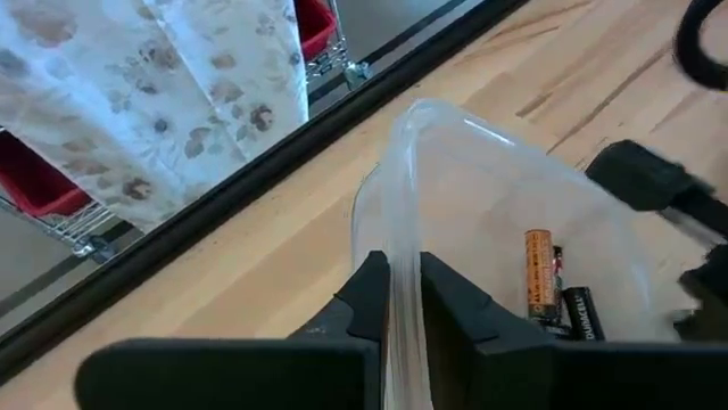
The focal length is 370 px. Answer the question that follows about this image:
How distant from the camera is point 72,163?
100.7 cm

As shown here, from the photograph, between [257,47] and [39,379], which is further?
[257,47]

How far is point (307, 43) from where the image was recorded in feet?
4.365

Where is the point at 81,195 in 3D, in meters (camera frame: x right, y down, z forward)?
(-0.879, -0.039, 1.122)

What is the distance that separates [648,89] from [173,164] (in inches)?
47.85

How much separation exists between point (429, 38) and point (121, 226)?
1.390m

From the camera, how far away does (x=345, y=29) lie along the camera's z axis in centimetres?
169.9

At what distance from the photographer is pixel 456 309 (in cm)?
7.1

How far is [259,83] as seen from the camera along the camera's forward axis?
1169mm

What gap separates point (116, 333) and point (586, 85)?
16.47 inches

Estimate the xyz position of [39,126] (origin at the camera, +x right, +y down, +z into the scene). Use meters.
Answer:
(-0.822, -0.203, 0.914)

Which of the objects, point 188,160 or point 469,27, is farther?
point 188,160

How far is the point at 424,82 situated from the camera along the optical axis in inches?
13.55

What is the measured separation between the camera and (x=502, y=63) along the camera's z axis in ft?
1.135

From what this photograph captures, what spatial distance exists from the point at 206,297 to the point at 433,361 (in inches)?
8.82

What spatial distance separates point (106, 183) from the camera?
1.090 meters

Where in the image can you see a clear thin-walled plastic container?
(478,181)

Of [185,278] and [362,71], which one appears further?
[362,71]
